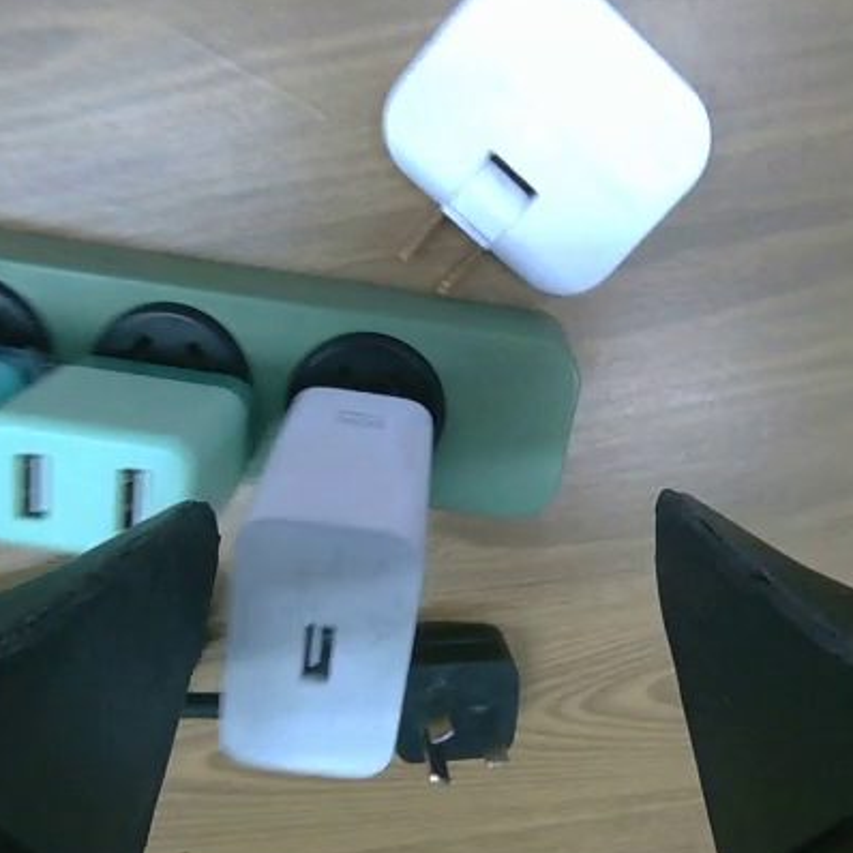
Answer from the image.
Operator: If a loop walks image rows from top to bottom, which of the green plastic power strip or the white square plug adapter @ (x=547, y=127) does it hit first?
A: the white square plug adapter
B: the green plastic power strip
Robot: A
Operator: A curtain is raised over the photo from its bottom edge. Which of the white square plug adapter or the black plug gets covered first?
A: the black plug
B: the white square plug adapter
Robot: A
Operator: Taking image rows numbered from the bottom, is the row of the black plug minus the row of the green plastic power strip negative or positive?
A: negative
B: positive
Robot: A
